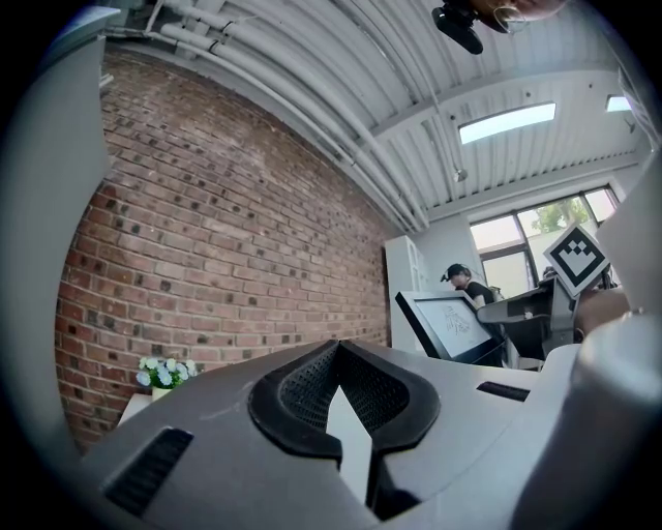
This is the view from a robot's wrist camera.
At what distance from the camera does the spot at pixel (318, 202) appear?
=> 110.6 centimetres
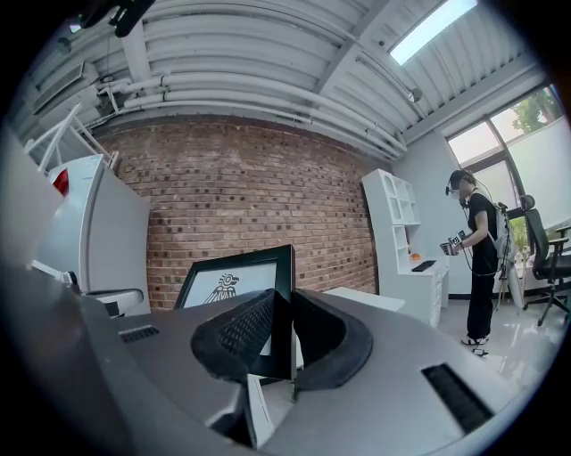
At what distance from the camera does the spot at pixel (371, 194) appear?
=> 136.5 centimetres
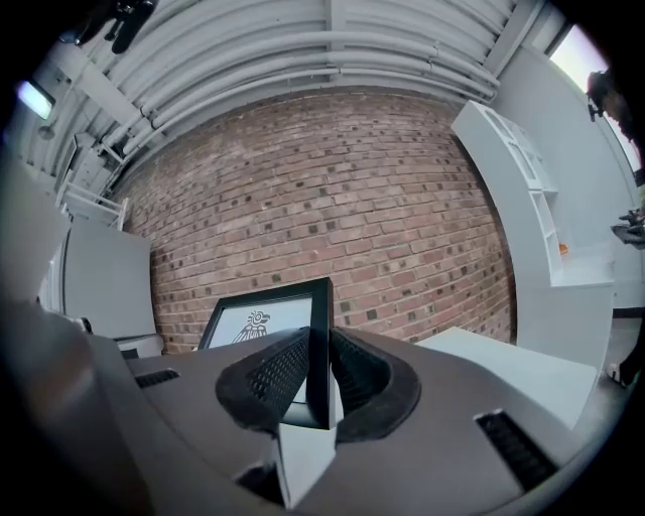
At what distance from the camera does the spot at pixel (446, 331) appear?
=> 52.6 centimetres
